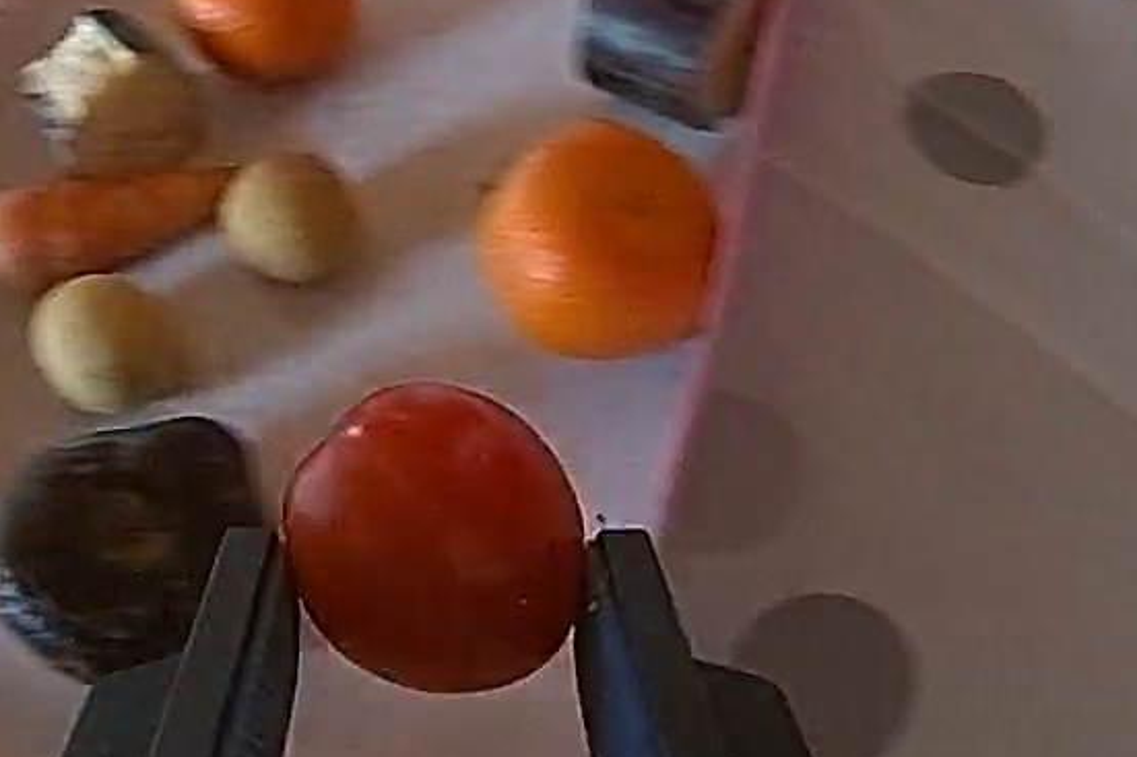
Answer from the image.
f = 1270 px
Prompt: If the goal is to get the carrot at [75, 225] nearer the photo's vertical midline, should I tap its left or right side?
Response: left

Prompt: Filling the blank in 'the red tomato at [432, 522] is to the ___ of the carrot at [75, 225]', which word makes it false, left or right?
Response: left

Prompt: Lowering the maximum range of a depth filter until one of the carrot at [75, 225] or the red tomato at [432, 522] is dropped, which goes first?
Response: the carrot

Prompt: If the only one of the red tomato at [432, 522] and the large orange at [591, 244] left unmoved is the one nearest the lens, is the red tomato at [432, 522] left unmoved?
Response: yes

Prompt: Sorting by position in the frame with the highest in the image listed first, which of the red tomato at [432, 522] or the large orange at [591, 244] comes first?
Response: the large orange

